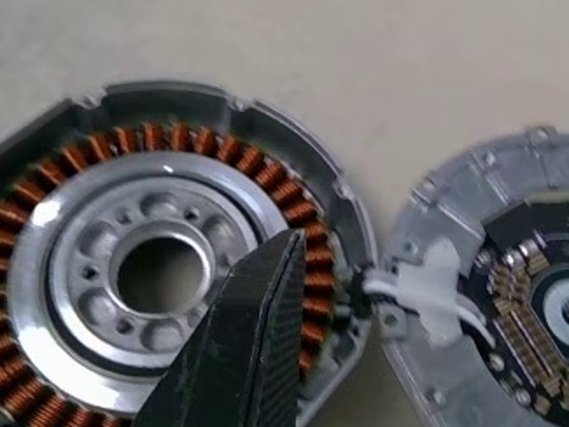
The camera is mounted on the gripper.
**Camera-wise, pixel (121, 167) or pixel (295, 319), which is closer? Answer in a sentence.**
Pixel (295, 319) is the nearer one.

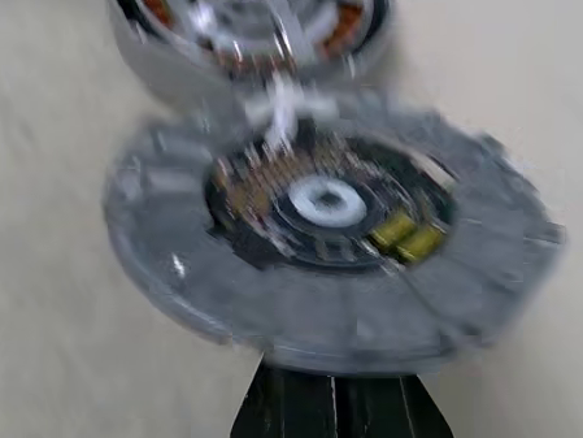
**Camera-wise, pixel (339, 289) or pixel (25, 29), which is closer? Answer in a sentence.**
Pixel (339, 289) is the nearer one.

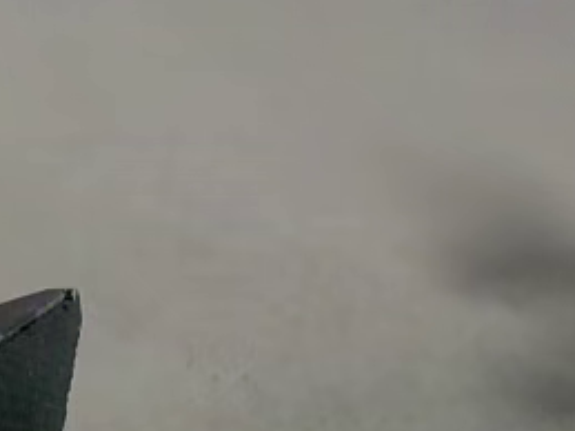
**Camera-wise, pixel (76, 316) or pixel (156, 229), which is closer? Answer in a sentence.**
Pixel (76, 316) is the nearer one.

